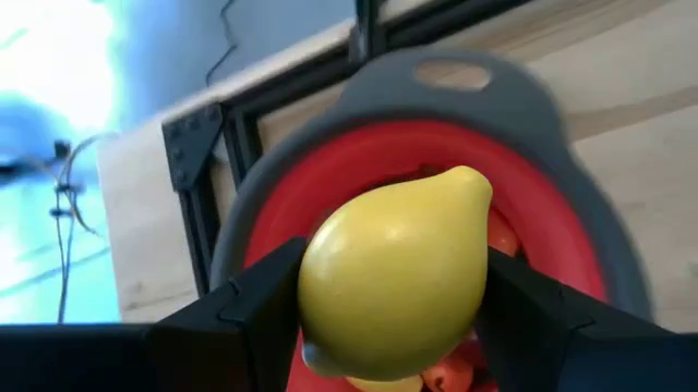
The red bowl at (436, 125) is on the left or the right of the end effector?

Right

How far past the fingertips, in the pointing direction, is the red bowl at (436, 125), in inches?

About 3.0 inches

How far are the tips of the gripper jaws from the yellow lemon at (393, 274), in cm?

About 3.5 centimetres

